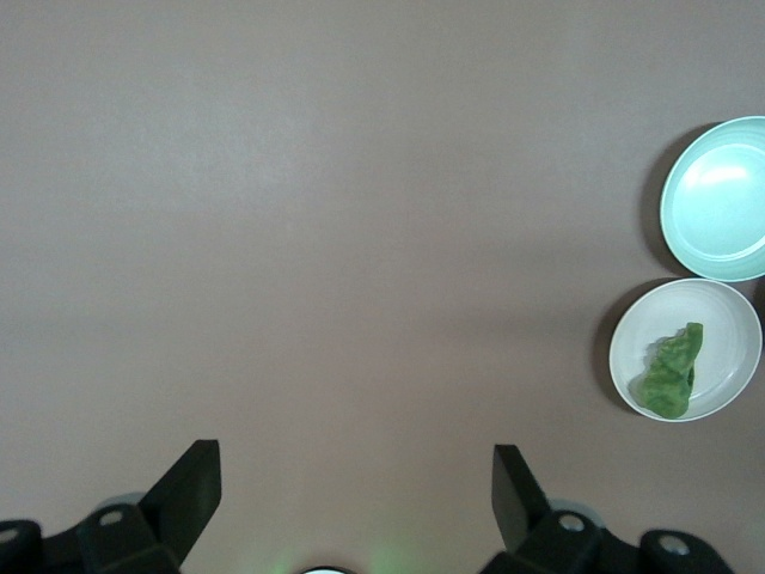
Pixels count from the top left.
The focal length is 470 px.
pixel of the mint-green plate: (x=717, y=197)
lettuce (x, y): (x=672, y=372)
